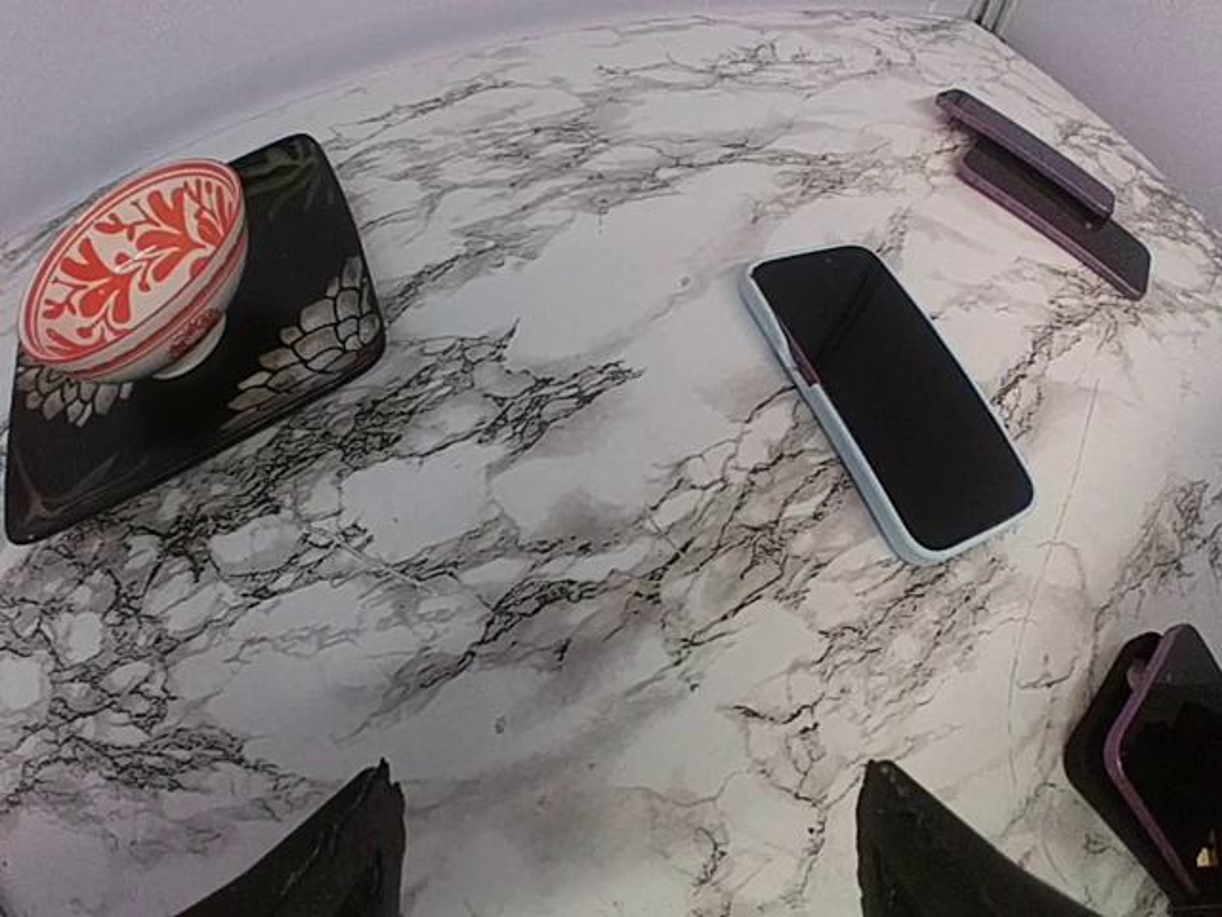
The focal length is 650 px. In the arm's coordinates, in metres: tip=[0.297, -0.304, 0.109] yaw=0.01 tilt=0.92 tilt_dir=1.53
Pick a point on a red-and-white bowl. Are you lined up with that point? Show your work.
Red-and-white bowl: at (128, 297)
Going straight down, the gripper lands at: (610, 799)
Offset right in the picture ≈ -0.229 m
Offset up in the picture ≈ 0.190 m
Picture right, in the arm's axes = (cos(yaw), sin(yaw)) = (cos(0.01), sin(0.01)) = (1.000, 0.010)
Picture up, in the arm's axes = (-sin(yaw), cos(yaw)) = (-0.010, 1.000)
Move = offset right × picture right + offset up × picture up = -0.229 × (1.000, 0.010) + 0.190 × (-0.010, 1.000) = (-0.231, 0.188) m
New position = tip + move = (0.297, -0.304) + (-0.231, 0.188) = (0.066, -0.116) m
Distance to move = √((-0.231)² + 0.188²) = 0.298 m
Lined up (within 0.02 m)? 0.298 ≥ 0.02, so no
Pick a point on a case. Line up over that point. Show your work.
Case: at (905, 545)
Going straight down, the gripper lands at: (610, 799)
Offset right in the picture ≈ 0.106 m
Offset up in the picture ≈ 0.080 m
Picture right, in the arm's axes = (cos(yaw), sin(yaw)) = (cos(0.01), sin(0.01)) = (1.000, 0.010)
Picture up, in the arm's axes = (-sin(yaw), cos(yaw)) = (-0.010, 1.000)
Move = offset right × picture right + offset up × picture up = 0.106 × (1.000, 0.010) + 0.080 × (-0.010, 1.000) = (0.105, 0.081) m
New position = tip + move = (0.297, -0.304) + (0.105, 0.081) = (0.402, -0.223) m
Distance to move = √(0.105² + 0.081²) = 0.133 m
Lined up already (within 0.02 m)? 0.133 ≥ 0.02, so no
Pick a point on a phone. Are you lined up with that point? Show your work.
Phone: at (927, 449)
Going straight down, the gripper lands at: (610, 799)
Offset right in the picture ≈ 0.122 m
Offset up in the picture ≈ 0.119 m
Picture right, in the arm's axes = (cos(yaw), sin(yaw)) = (cos(0.01), sin(0.01)) = (1.000, 0.010)
Picture up, in the arm's axes = (-sin(yaw), cos(yaw)) = (-0.010, 1.000)
Move = offset right × picture right + offset up × picture up = 0.122 × (1.000, 0.010) + 0.119 × (-0.010, 1.000) = (0.121, 0.120) m
New position = tip + move = (0.297, -0.304) + (0.121, 0.120) = (0.418, -0.184) m
Distance to move = √(0.121² + 0.120²) = 0.170 m
Lined up (within 0.02 m)? 0.170 ≥ 0.02, so no
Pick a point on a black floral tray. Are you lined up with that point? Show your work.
Black floral tray: at (90, 447)
Going straight down, the gripper lands at: (610, 799)
Offset right in the picture ≈ -0.231 m
Offset up in the picture ≈ 0.119 m
Picture right, in the arm's axes = (cos(yaw), sin(yaw)) = (cos(0.01), sin(0.01)) = (1.000, 0.010)
Picture up, in the arm's axes = (-sin(yaw), cos(yaw)) = (-0.010, 1.000)
Move = offset right × picture right + offset up × picture up = -0.231 × (1.000, 0.010) + 0.119 × (-0.010, 1.000) = (-0.232, 0.117) m
New position = tip + move = (0.297, -0.304) + (-0.232, 0.117) = (0.065, -0.187) m
Distance to move = √((-0.232)² + 0.117²) = 0.260 m
Lined up (within 0.02 m)? 0.260 ≥ 0.02, so no
